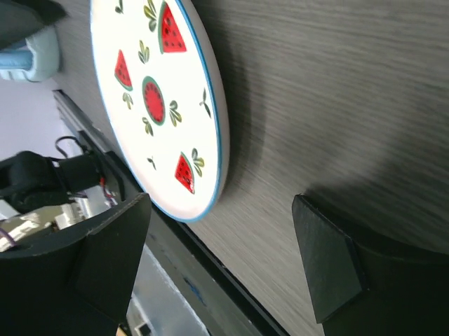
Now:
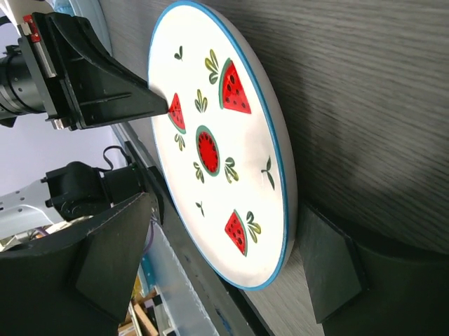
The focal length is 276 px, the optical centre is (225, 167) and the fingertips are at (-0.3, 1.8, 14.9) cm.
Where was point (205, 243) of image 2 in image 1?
[160, 196]
